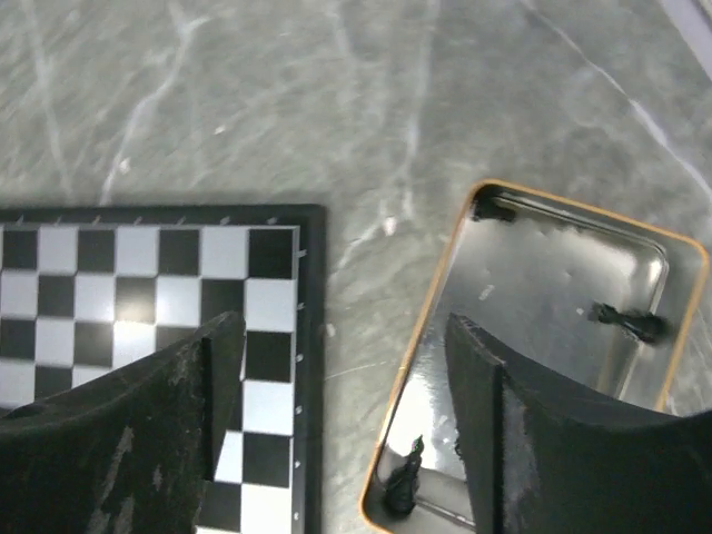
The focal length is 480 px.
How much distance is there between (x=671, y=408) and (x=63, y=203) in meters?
0.417

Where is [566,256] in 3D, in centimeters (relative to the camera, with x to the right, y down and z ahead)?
(12.1, -0.6, 27.4)

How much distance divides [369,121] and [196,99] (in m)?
0.123

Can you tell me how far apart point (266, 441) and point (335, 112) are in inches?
8.27

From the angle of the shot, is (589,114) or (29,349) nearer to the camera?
(589,114)

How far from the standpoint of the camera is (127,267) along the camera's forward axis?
321 mm

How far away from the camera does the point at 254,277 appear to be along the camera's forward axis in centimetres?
30.1

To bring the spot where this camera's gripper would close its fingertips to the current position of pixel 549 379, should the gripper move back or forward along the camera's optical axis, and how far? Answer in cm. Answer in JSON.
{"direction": "back", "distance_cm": 5.8}

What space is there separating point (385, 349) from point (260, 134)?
162 mm

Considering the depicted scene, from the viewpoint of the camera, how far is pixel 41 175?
35.7 centimetres

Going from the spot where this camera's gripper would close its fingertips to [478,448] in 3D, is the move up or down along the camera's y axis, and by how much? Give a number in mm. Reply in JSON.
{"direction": "down", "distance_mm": 23}

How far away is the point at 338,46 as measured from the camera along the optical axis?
1.009ft

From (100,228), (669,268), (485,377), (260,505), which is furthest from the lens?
(100,228)

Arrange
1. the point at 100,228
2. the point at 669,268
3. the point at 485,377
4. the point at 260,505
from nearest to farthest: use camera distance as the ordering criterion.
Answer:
the point at 485,377, the point at 669,268, the point at 260,505, the point at 100,228

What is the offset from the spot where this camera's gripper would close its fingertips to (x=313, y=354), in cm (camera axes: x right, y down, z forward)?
(-2.2, 3.5, 14.6)

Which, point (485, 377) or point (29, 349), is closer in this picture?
point (485, 377)

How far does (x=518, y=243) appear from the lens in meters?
0.280

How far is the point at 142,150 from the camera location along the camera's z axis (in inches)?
13.32

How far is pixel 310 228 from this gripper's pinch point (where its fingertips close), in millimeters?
153

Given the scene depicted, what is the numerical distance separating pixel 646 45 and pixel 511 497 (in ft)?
0.929

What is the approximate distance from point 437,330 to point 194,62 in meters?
0.243

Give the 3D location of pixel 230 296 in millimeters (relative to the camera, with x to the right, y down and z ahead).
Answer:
(-79, 18, 305)

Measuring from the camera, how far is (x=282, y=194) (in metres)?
0.315

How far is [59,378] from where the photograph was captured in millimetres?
332

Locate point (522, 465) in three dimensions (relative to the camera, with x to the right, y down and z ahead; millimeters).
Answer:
(28, 33, 79)

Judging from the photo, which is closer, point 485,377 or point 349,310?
point 485,377

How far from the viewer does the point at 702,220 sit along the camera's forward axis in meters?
0.261
